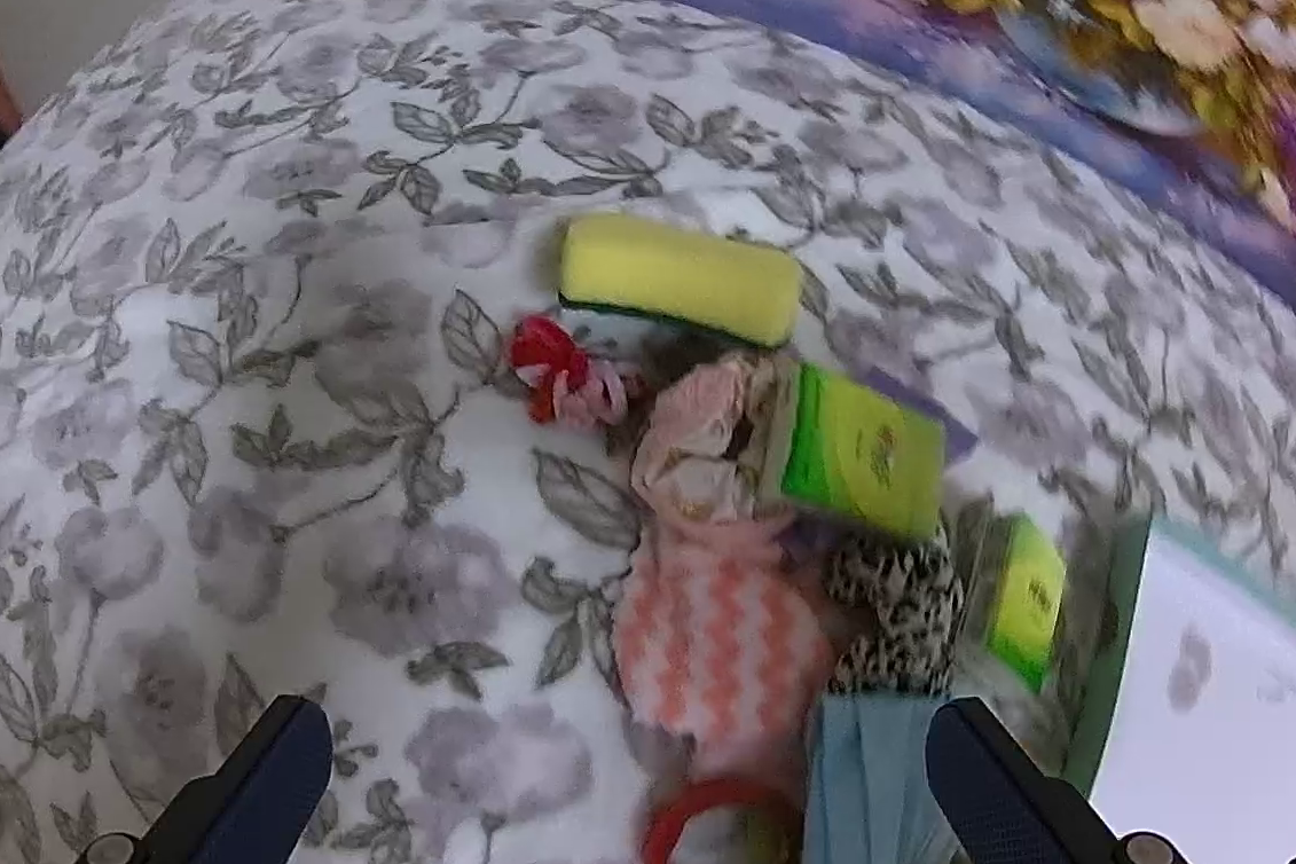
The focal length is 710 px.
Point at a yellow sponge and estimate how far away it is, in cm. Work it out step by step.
Pixel: (625, 264)
Endpoints: (562, 252), (798, 301)
Span in pixels = √((798 − 562)² + (301 − 252)²) = 241 px
True span ≈ 9.1 cm
Depth = focal length × true span ÷ span in pixels = 710 × 9.1 ÷ 241 = 26.8 cm
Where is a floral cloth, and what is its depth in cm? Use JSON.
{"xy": [179, 440], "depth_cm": 27.9}
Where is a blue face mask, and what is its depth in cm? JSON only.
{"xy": [879, 848], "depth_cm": 18.9}
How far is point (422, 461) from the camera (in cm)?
28.1
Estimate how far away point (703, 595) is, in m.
0.239
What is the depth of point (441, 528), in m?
0.271
